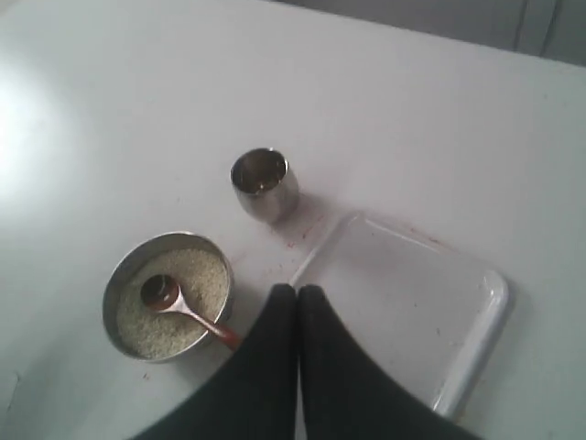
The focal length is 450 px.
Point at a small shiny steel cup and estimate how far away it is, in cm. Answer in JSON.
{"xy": [273, 199], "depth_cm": 52.3}
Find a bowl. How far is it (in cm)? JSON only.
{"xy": [163, 243], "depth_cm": 52.3}
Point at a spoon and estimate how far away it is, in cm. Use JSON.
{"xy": [161, 295], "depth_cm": 49.6}
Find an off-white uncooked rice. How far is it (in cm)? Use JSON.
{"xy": [156, 335], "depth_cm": 46.9}
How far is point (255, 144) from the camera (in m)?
0.655
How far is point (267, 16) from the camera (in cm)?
82.4
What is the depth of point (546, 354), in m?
0.429
